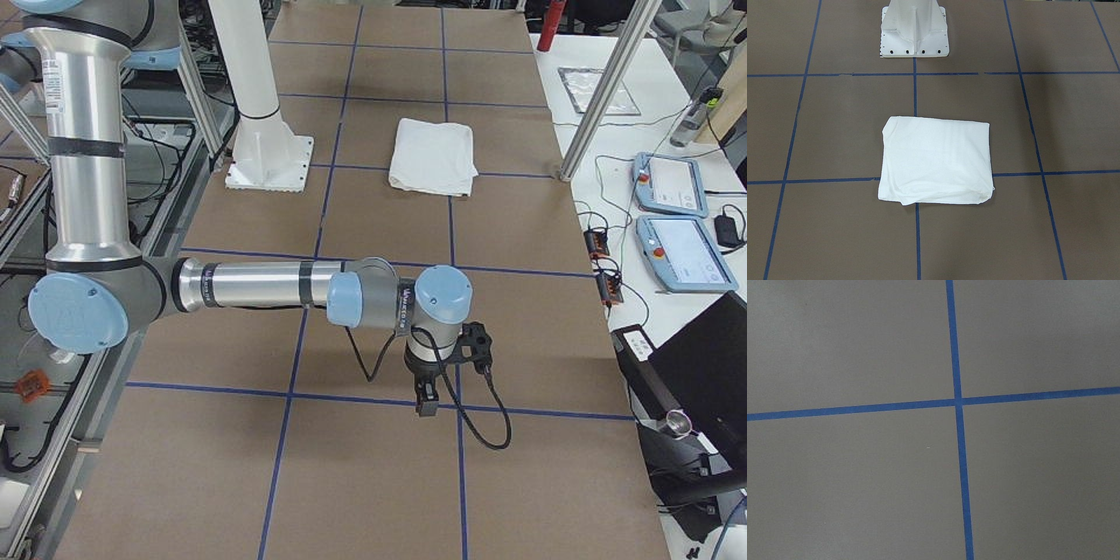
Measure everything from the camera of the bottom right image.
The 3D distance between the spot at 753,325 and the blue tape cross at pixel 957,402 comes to 12.6 inches.
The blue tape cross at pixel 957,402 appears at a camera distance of 14.7 inches.
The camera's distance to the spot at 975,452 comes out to 14.5 inches.
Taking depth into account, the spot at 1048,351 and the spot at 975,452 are 6.7 inches apart.
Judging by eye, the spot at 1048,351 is 14.6 inches from the camera.
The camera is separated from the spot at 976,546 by 14.2 inches.
